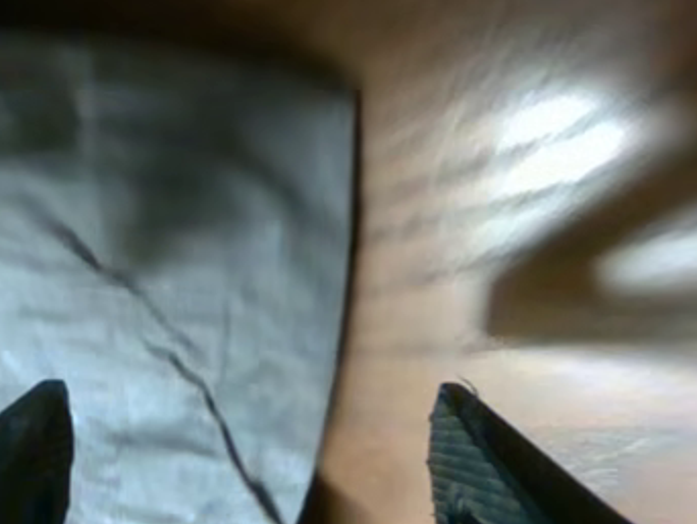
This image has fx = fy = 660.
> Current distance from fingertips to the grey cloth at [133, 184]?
That's about 1.7 in.
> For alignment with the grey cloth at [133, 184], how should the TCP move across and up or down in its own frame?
Move the gripper 0.8 in to the left and 1.0 in up.
